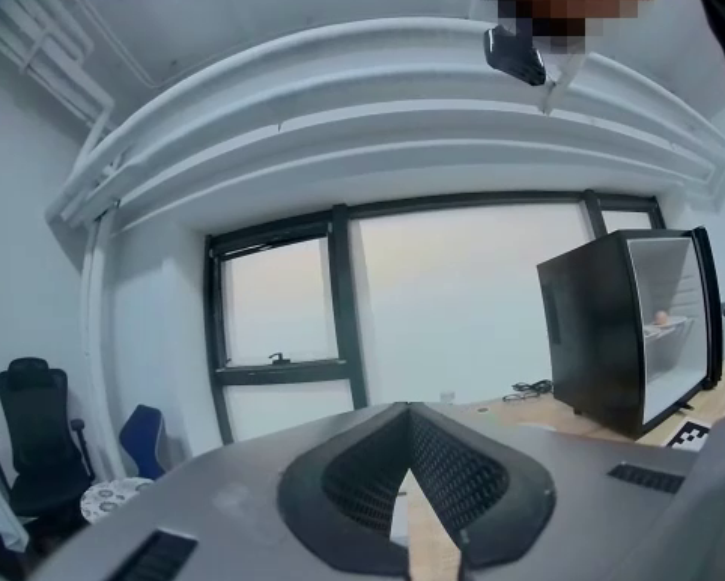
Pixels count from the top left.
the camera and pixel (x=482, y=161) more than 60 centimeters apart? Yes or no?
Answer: Yes.
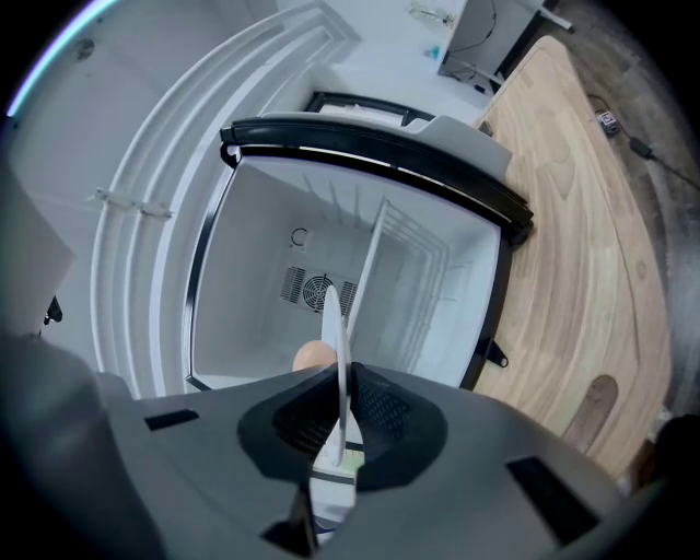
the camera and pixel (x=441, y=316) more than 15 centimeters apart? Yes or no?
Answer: Yes.
